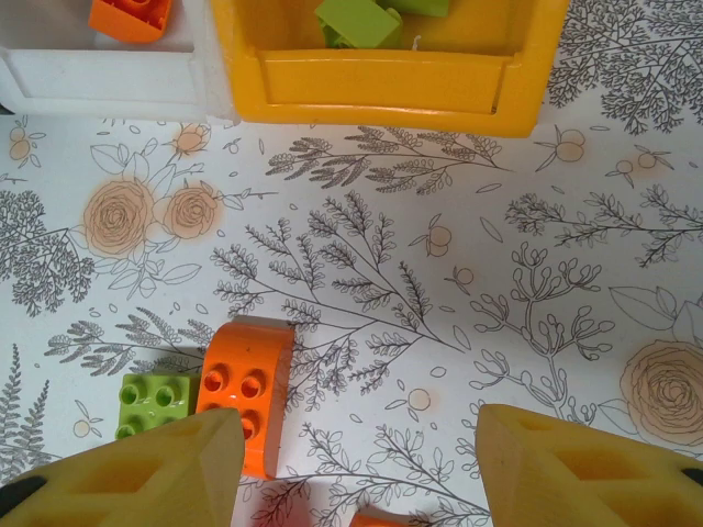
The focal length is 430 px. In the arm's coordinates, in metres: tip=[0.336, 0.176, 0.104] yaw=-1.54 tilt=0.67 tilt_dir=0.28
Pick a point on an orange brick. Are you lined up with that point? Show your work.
Orange brick: at (247, 357)
Going straight down, the gripper lands at: (399, 391)
Offset right in the picture ~ -0.060 m
Offset up in the picture ~ 0.016 m
Picture right, in the arm's axes = (cos(yaw), sin(yaw)) = (cos(-1.54), sin(-1.54)) = (0.031, -1.000)
Picture up, in the arm's axes = (-sin(yaw), cos(yaw)) = (1.000, 0.031)
Move = offset right * picture right + offset up * picture up = -0.060 * (0.031, -1.000) + 0.016 * (1.000, 0.031) = (0.014, 0.060) m
Goal = tip + move = (0.336, 0.176) + (0.014, 0.060) = (0.350, 0.236) m
Length of the move = sqrt(0.014**2 + 0.060**2) = 0.062 m
Lined up (within 0.02 m)? 0.062 >= 0.02, so no
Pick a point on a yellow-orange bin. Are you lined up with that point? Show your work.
Yellow-orange bin: at (475, 77)
Going straight down, the gripper lands at: (399, 391)
Offset right in the picture ~ 0.035 m
Offset up in the picture ~ 0.112 m
Picture right, in the arm's axes = (cos(yaw), sin(yaw)) = (cos(-1.54), sin(-1.54)) = (0.031, -1.000)
Picture up, in the arm's axes = (-sin(yaw), cos(yaw)) = (1.000, 0.031)
Move = offset right * picture right + offset up * picture up = 0.035 * (0.031, -1.000) + 0.112 * (1.000, 0.031) = (0.113, -0.032) m
Goal = tip + move = (0.336, 0.176) + (0.113, -0.032) = (0.449, 0.144) m
Length of the move = sqrt(0.113**2 + (-0.032)**2) = 0.117 m
Lined up (within 0.02 m)? 0.117 >= 0.02, so no
